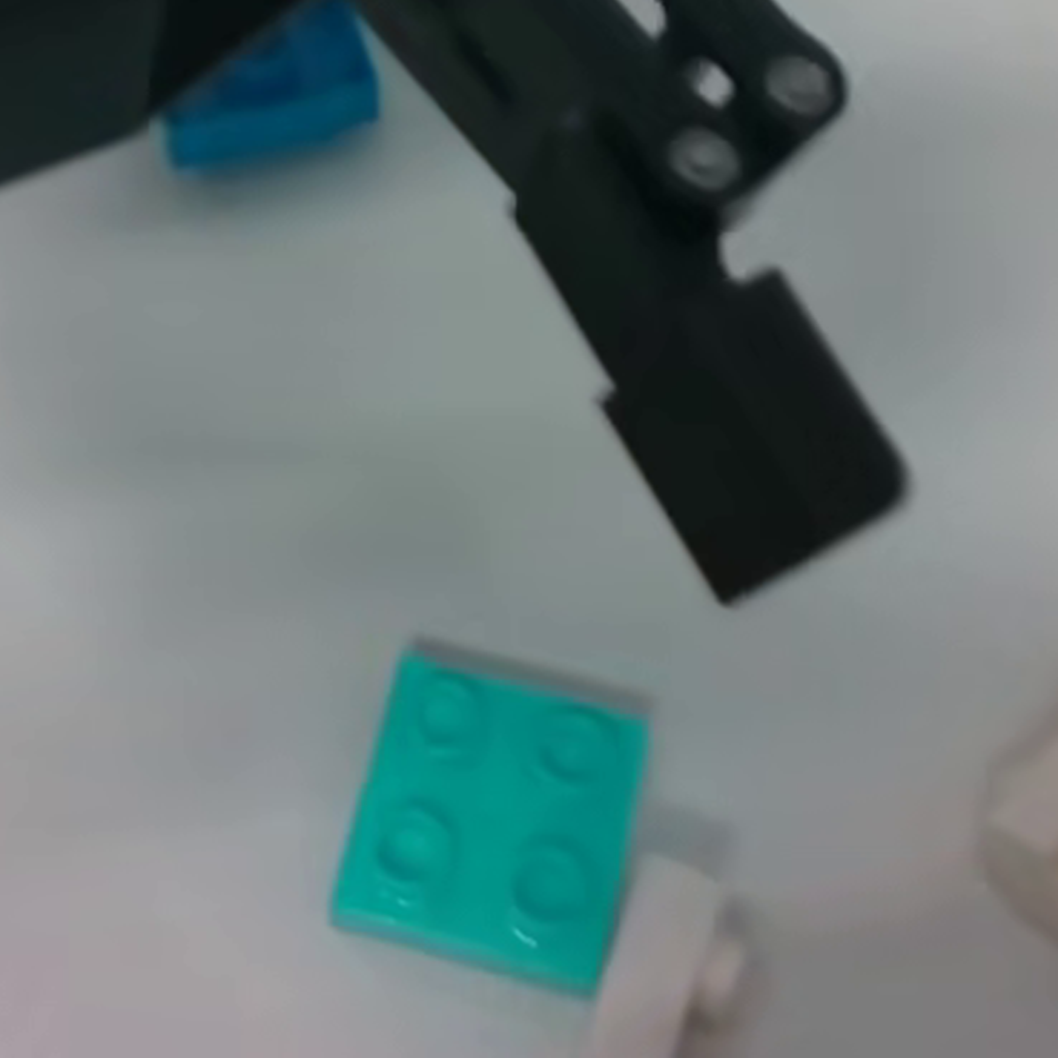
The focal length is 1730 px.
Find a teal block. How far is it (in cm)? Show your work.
Pixel: (485, 858)
Edge pixels: (460, 960), (536, 686)
Apparent span = sqrt((536 - 460)**2 + (960 - 686)**2) = 284 px
True span ~ 3.2 cm
Distance from the camera = focal length * true span / apparent span = 1730 * 3.2 / 284 = 19.5 cm
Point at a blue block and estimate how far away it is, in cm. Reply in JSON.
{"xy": [293, 96], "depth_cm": 24.3}
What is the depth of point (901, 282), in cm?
24.6
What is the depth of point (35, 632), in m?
0.22
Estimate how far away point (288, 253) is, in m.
0.25
